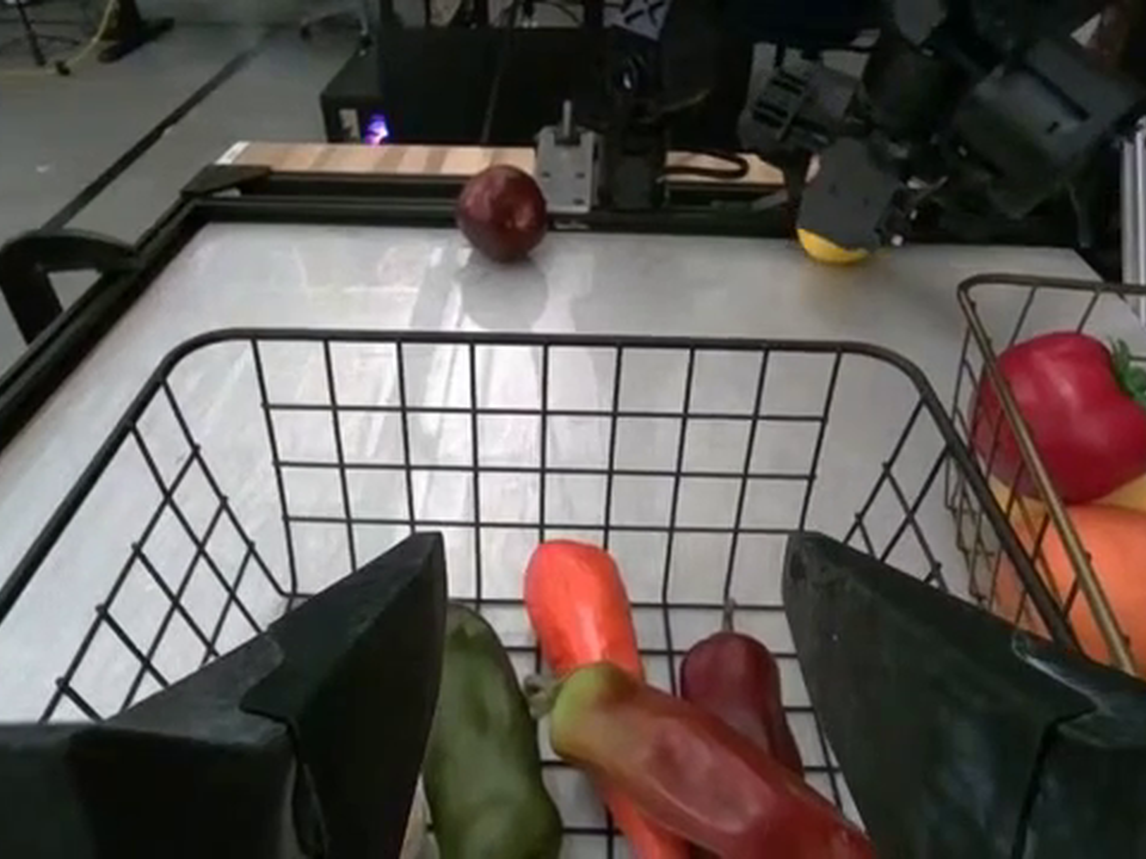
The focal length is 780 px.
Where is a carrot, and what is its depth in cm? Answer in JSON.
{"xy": [576, 595], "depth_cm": 30.9}
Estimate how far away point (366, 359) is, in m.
0.500
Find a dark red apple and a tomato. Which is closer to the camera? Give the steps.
Dark red apple: pixel (502, 206), depth ≈ 56.1 cm
Tomato: pixel (1075, 382), depth ≈ 31.8 cm
Depths: 31.8 < 56.1
Closer: tomato
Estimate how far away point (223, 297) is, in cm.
55.5
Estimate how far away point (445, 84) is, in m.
1.691
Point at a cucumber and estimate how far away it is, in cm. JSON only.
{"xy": [497, 822], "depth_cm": 24.6}
